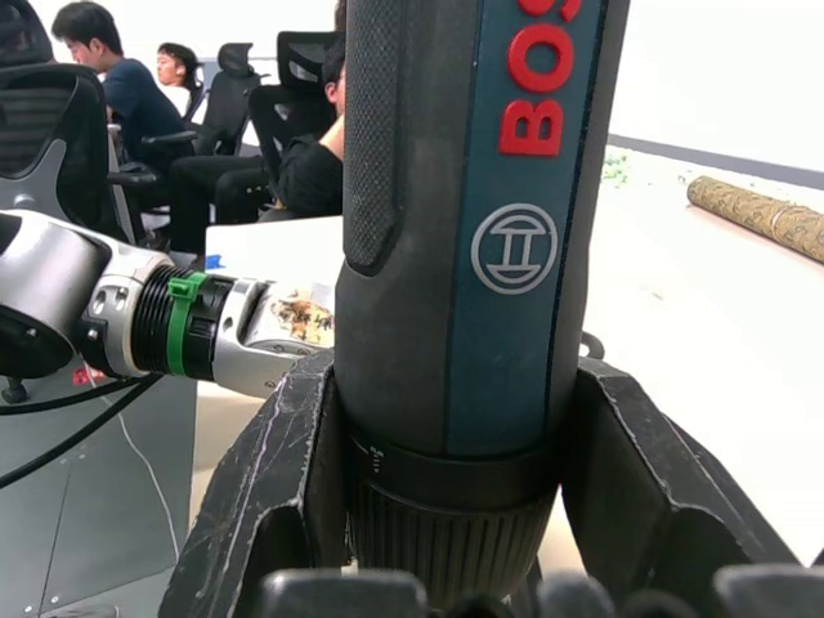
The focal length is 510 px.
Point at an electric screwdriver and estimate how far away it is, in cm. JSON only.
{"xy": [479, 102], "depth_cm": 5.7}
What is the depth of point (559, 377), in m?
0.071
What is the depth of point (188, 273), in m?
0.251
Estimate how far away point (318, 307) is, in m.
0.240
